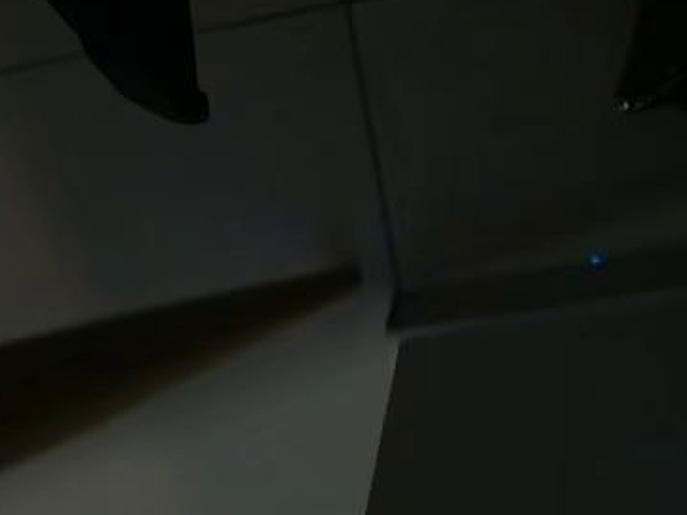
What's the distance from my viewpoint to point (438,267), in mm? 698
How far is point (274,21) away from point (320,38), in mm? 45
How far is point (406,331) from me, looking through this camera, in mm? 630
Estimate the real-world distance between point (292,0) and point (373,128). Measure in mm. 136
Depth reading at point (314,4), in mm? 659
